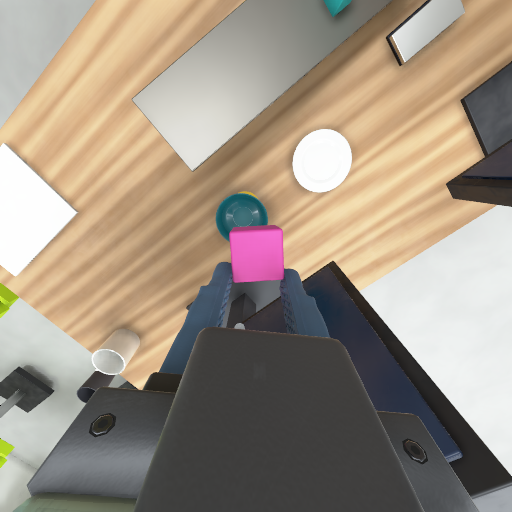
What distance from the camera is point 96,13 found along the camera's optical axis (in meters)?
0.443

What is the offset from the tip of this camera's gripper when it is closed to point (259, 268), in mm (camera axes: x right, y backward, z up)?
(2, 19, 6)

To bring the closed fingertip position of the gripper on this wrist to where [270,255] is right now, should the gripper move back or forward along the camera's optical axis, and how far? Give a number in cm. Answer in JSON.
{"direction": "back", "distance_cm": 2.1}

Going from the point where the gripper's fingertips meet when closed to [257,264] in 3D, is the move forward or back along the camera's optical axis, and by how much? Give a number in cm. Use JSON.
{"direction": "back", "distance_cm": 2.0}

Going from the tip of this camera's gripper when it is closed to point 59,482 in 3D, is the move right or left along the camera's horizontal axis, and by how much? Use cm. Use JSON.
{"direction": "left", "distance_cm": 3.4}

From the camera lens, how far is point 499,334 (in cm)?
156.0

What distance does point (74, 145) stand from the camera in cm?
52.3

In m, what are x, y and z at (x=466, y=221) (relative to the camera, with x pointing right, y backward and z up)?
(0.517, -0.568, 0.085)

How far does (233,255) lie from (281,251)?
0.031 m

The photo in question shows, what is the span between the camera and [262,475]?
0.026 m

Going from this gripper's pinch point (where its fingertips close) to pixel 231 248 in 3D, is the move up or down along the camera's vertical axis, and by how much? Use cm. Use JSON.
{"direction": "up", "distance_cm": 1.9}

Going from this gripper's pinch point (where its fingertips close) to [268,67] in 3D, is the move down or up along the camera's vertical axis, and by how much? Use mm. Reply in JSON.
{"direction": "up", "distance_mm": 309}

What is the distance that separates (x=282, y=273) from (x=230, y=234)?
0.042 meters

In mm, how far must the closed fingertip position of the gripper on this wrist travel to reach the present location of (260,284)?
459

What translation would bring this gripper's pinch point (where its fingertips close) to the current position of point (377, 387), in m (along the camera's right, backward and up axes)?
(0.112, -0.045, -0.107)

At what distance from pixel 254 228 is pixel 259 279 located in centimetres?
3.4

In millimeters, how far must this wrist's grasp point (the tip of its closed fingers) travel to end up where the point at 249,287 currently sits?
464

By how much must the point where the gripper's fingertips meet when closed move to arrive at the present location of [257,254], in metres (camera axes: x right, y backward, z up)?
(0.000, 0.021, 0.015)

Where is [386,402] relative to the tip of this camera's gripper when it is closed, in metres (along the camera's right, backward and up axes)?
(0.112, -0.031, -0.112)

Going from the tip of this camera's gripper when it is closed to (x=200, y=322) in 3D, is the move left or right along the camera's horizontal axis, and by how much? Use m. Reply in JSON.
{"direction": "left", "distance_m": 0.024}
